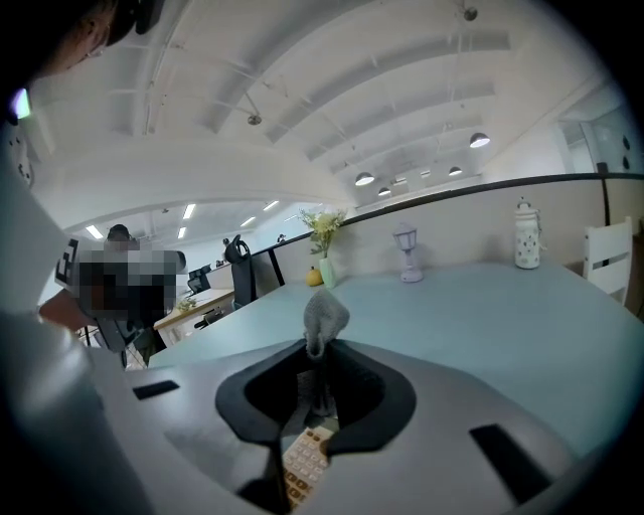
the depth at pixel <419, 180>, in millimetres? 4666
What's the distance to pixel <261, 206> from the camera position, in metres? 5.000
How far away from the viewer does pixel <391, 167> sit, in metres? 4.947
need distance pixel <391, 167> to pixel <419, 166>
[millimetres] 1021
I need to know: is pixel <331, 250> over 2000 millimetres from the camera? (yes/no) no
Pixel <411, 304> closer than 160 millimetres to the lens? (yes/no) no
